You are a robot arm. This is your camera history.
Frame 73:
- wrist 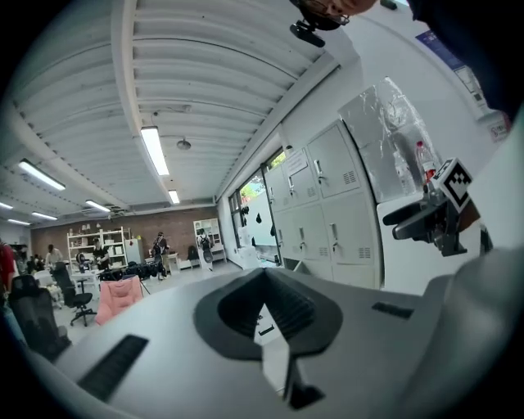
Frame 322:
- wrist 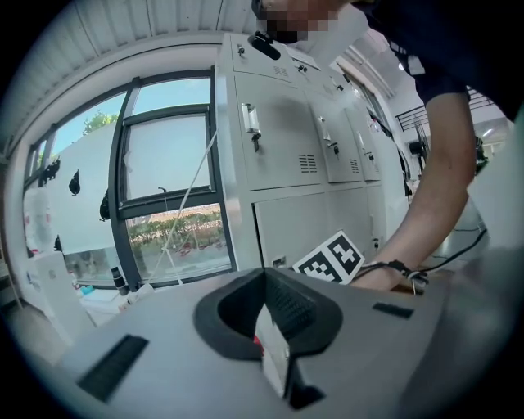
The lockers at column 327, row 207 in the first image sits seventy-seven centimetres from the camera.
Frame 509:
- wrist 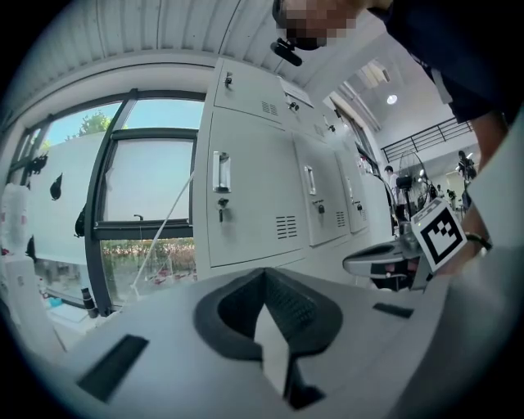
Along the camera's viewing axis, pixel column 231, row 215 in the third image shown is twenty-eight centimetres out.
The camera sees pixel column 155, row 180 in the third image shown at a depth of sixty-nine centimetres.
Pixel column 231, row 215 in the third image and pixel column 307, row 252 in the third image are twenty-five centimetres apart.
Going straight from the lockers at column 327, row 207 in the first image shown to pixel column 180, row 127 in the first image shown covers two hundred twelve centimetres.
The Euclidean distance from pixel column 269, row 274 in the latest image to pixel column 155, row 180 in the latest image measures one hundred centimetres.
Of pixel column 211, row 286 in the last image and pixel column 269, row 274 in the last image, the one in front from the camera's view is pixel column 211, row 286 in the last image.
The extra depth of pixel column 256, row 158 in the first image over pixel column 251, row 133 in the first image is thirty-two centimetres.
